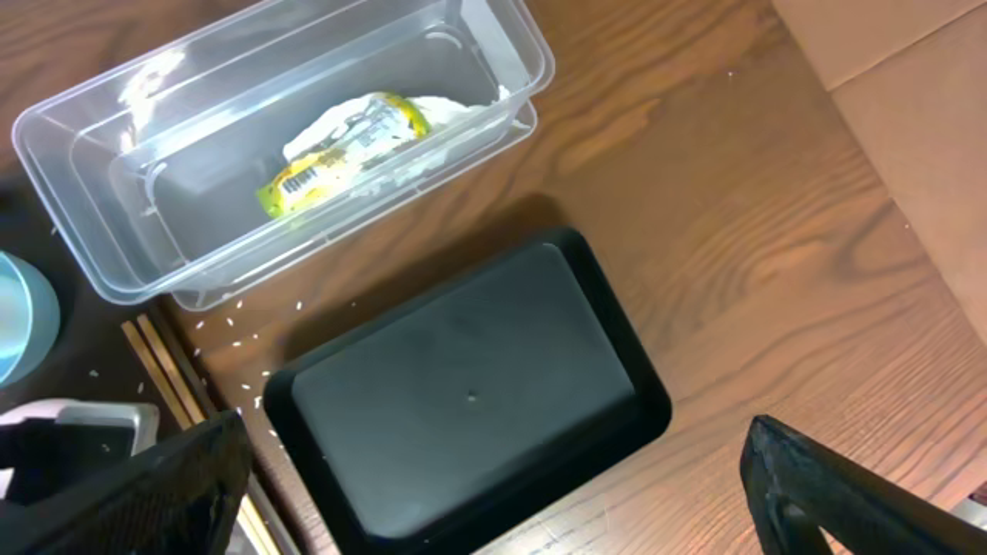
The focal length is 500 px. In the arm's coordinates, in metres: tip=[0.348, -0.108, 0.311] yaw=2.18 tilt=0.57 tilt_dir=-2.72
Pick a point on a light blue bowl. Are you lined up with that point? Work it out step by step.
Light blue bowl: pixel (25, 344)
Where the gripper would land: (443, 368)
Gap right in the image ≈ -0.282 m
Gap up in the image ≈ 0.017 m
Image right, in the arm's axes = (cos(yaw), sin(yaw)) = (cos(2.18), sin(2.18)) = (-0.572, 0.820)
Image up, in the arm's axes = (-sin(yaw), cos(yaw)) = (-0.820, -0.572)
Move = gap right × image right + gap up × image up = -0.282 × (-0.572, 0.820) + 0.017 × (-0.820, -0.572) = (0.147, -0.241) m
Target = tip + move = (0.348, -0.108) + (0.147, -0.241) = (0.495, -0.349) m
Distance to move = √(0.147² + (-0.241)²) = 0.282 m
Lined up (within 0.02 m)? 0.282 ≥ 0.02, so no
